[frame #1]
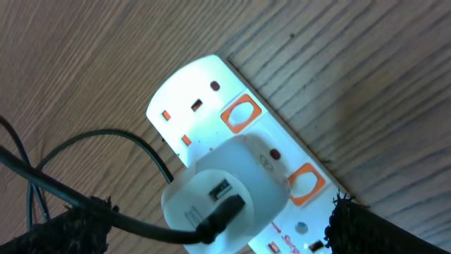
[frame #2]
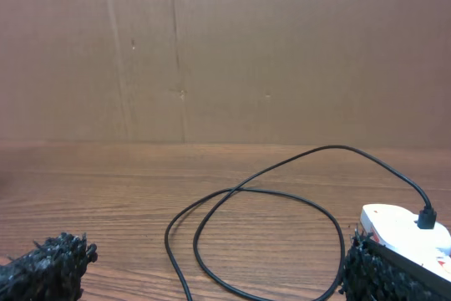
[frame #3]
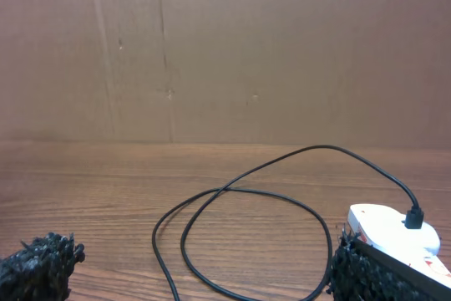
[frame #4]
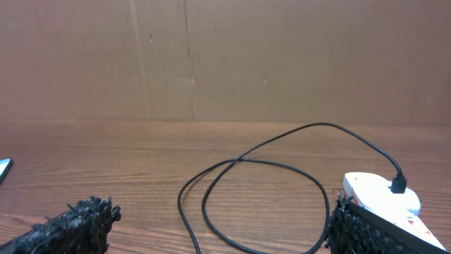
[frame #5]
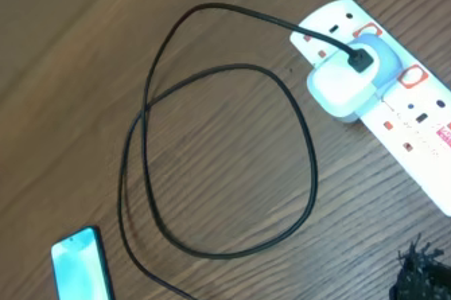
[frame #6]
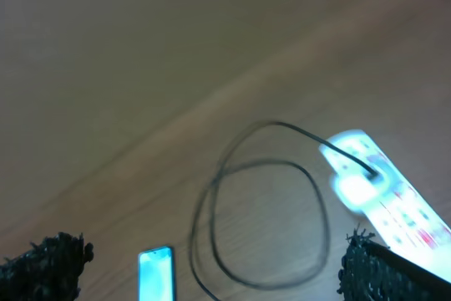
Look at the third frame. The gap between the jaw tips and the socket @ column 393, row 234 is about 277 millimeters.
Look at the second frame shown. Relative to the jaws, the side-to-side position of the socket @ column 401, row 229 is 194 millimeters to the right.
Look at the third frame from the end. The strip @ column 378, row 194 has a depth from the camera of 287 millimeters.
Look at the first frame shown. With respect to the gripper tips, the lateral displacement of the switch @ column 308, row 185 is 48 millimeters to the right.
